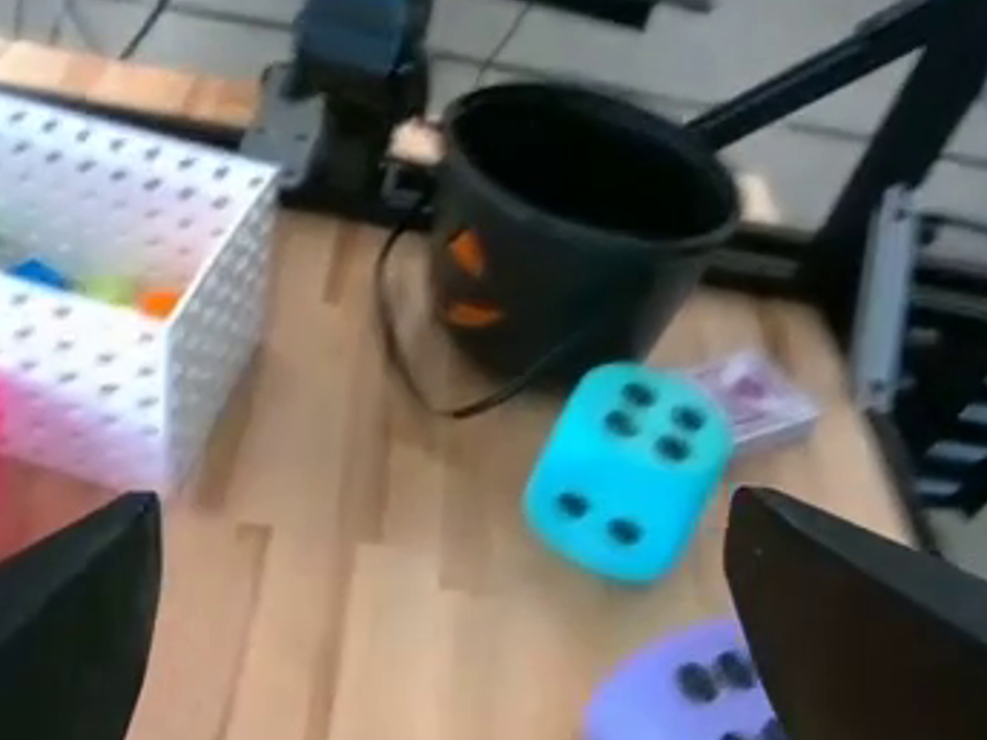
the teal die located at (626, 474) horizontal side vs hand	Right
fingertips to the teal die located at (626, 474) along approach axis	299 mm
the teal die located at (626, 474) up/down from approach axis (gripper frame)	Down 144 mm
